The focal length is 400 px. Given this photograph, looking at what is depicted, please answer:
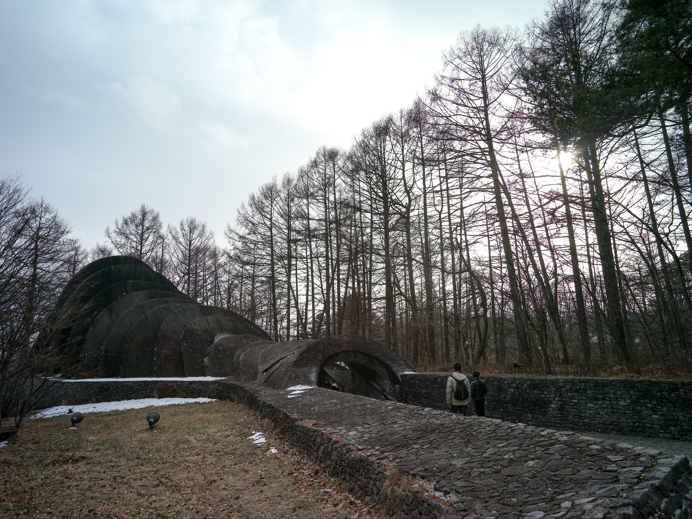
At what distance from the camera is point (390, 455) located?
16.2ft

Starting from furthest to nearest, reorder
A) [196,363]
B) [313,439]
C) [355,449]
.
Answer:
1. [196,363]
2. [313,439]
3. [355,449]

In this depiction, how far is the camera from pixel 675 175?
9823 mm

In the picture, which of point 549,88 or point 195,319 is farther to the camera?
point 195,319

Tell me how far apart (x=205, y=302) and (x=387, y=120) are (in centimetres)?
1991

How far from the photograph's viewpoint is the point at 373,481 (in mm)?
4675

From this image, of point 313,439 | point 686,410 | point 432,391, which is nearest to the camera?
point 313,439

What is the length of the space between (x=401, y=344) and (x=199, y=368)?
42.5 feet

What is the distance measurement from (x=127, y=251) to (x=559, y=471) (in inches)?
1337

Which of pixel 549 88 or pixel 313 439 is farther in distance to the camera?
pixel 549 88

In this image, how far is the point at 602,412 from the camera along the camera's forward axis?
33.0ft

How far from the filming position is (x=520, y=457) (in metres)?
4.17

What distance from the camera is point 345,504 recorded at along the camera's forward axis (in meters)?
4.94

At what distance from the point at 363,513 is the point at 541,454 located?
6.69 feet

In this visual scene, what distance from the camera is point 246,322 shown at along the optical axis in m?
26.3

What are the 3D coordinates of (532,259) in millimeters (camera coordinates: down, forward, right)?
(2, 13036, 6061)

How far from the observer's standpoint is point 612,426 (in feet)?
32.3

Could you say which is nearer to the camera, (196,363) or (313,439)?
(313,439)

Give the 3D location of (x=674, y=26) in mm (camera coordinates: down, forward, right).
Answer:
(-3276, 5617, 4627)

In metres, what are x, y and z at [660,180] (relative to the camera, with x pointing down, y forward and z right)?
(-1.98, 10.02, 7.92)

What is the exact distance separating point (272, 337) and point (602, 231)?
23424 mm

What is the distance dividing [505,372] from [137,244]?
28541 millimetres

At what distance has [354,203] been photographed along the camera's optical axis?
915 inches
